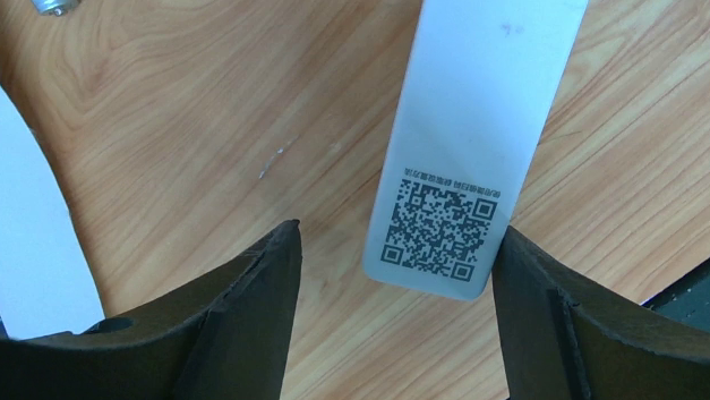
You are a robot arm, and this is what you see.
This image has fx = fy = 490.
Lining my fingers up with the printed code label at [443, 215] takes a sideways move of 0.5in right.
